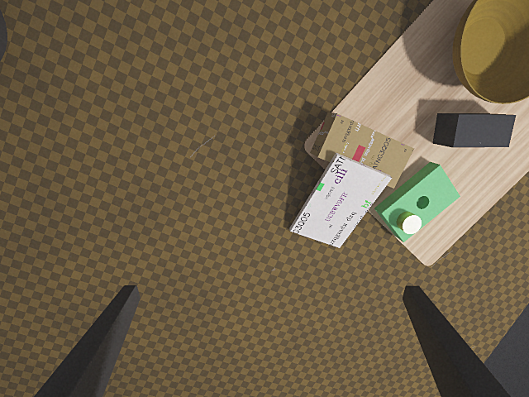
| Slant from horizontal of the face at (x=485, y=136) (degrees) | 0 |
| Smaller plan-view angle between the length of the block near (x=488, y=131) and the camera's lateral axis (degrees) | 1 |
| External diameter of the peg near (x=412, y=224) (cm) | 2.3 |
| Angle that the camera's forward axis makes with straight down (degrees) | 19 |
